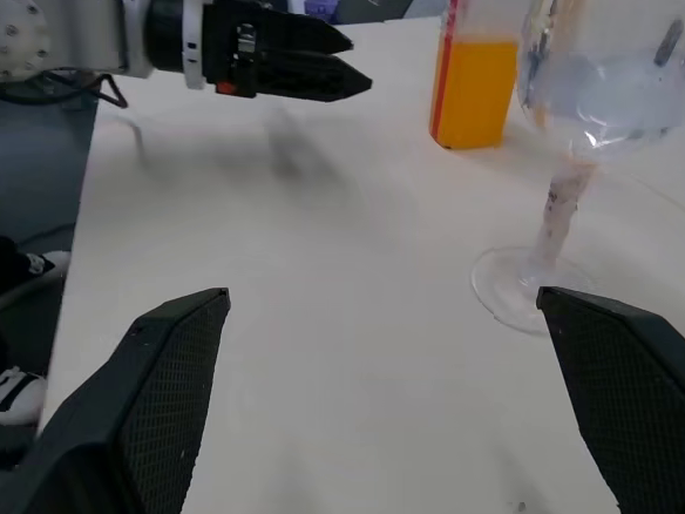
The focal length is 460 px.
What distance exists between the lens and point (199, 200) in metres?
0.314

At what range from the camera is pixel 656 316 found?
0.257 feet

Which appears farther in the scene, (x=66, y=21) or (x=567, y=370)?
(x=66, y=21)

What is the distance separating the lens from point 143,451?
62 mm

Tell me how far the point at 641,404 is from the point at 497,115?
0.333 meters

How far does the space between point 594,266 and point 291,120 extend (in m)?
0.273

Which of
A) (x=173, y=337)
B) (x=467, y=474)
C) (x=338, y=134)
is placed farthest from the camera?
(x=338, y=134)

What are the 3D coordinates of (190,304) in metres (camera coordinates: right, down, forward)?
(-0.028, 0.009, 0.086)

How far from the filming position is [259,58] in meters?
0.293

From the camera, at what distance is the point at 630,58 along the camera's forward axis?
0.160 m

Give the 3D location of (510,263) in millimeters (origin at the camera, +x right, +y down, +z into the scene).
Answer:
(97, 4, 266)

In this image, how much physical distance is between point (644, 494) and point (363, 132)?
0.359m

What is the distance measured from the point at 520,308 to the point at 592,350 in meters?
0.163

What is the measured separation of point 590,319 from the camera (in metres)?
0.085

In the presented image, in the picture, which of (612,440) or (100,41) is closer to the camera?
(612,440)

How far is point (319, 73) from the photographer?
0.301 metres

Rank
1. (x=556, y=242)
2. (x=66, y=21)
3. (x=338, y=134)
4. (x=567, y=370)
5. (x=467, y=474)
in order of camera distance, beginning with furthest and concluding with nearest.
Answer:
1. (x=338, y=134)
2. (x=66, y=21)
3. (x=556, y=242)
4. (x=467, y=474)
5. (x=567, y=370)

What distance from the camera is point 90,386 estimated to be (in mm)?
63

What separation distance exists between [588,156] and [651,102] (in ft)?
0.091

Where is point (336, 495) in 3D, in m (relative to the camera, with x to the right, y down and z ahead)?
(-0.002, 0.086, 0.166)

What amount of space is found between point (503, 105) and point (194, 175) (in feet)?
0.799

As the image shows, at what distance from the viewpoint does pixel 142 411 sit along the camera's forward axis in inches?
2.44
